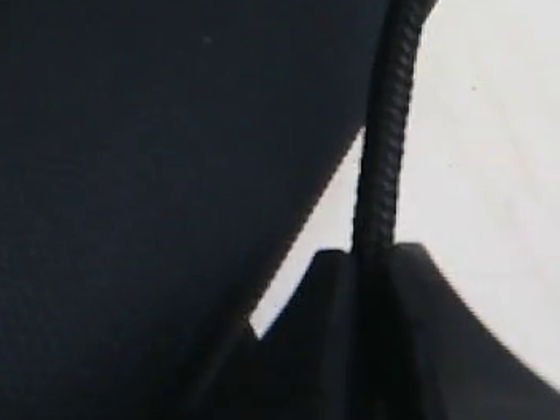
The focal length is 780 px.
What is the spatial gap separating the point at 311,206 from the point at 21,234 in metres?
0.05

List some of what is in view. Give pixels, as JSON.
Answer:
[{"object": "cord", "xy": [408, 43]}]

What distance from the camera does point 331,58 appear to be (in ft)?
0.51

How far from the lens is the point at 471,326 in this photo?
0.09 m

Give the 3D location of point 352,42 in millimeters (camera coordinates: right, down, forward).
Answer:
(15, -35, 160)

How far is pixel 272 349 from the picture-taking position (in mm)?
92

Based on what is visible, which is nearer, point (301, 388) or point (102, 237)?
point (301, 388)

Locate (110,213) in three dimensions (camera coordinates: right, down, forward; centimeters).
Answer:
(-2.6, 0.0, 12.4)

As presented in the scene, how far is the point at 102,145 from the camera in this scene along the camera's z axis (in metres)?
0.13

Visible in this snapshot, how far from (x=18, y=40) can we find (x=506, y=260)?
17.8 centimetres

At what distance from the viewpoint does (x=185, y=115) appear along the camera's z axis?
136 millimetres

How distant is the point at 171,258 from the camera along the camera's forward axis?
128 millimetres

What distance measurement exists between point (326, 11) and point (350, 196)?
0.255ft

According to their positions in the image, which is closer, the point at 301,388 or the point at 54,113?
the point at 301,388

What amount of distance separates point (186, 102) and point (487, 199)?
147 mm

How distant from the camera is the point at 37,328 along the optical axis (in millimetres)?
115

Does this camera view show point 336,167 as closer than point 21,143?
No

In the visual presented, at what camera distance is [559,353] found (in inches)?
10.01
